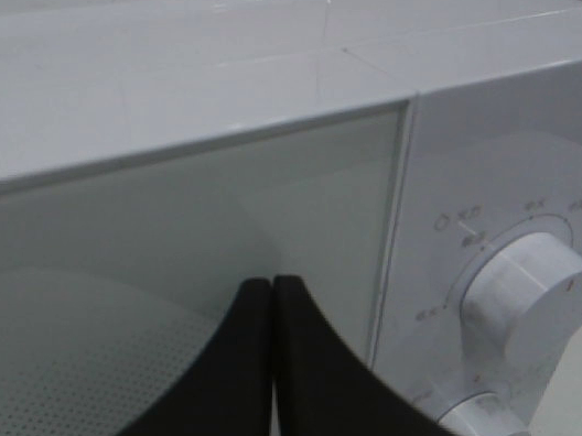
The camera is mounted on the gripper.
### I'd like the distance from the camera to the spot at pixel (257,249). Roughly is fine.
It's about 5 inches away.

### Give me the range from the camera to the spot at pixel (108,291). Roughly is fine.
The camera is 4 inches from the spot at pixel (108,291).

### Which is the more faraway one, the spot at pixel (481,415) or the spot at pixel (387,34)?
That would be the spot at pixel (481,415).

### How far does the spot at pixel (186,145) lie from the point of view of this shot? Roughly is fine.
I'd estimate 4 inches.

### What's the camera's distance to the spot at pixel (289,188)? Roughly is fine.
It's about 5 inches away.

